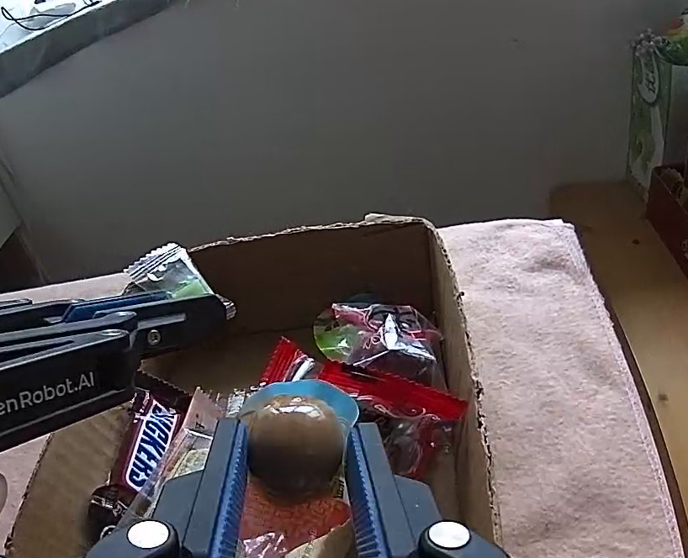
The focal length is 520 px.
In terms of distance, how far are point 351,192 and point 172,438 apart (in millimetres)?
638

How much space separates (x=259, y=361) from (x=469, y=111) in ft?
1.918

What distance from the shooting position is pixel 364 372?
0.602 feet

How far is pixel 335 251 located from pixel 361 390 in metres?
0.103

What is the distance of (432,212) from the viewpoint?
33.25 inches

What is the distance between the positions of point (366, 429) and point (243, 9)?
67.2cm

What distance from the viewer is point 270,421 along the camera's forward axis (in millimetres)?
120

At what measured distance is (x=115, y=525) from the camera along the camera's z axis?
7.24 inches

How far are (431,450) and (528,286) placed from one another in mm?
129

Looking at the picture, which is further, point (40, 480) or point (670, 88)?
point (670, 88)

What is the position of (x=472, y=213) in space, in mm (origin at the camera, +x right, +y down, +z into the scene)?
(215, -111, 846)

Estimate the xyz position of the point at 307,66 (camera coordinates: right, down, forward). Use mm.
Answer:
(-46, -300, 690)

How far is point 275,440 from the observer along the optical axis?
0.118 m

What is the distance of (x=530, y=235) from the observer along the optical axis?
326 millimetres

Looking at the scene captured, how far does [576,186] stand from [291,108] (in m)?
0.480

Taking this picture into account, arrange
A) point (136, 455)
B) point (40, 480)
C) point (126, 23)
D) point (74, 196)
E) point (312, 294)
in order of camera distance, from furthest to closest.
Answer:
point (74, 196) → point (126, 23) → point (312, 294) → point (136, 455) → point (40, 480)

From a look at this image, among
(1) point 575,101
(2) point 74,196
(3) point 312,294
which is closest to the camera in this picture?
(3) point 312,294

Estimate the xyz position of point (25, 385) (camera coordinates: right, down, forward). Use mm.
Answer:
(-68, 23, 95)

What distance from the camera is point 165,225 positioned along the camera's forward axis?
86.3 cm

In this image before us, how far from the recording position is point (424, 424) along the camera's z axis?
210mm

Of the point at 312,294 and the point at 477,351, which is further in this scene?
the point at 312,294

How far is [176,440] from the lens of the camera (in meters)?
0.220
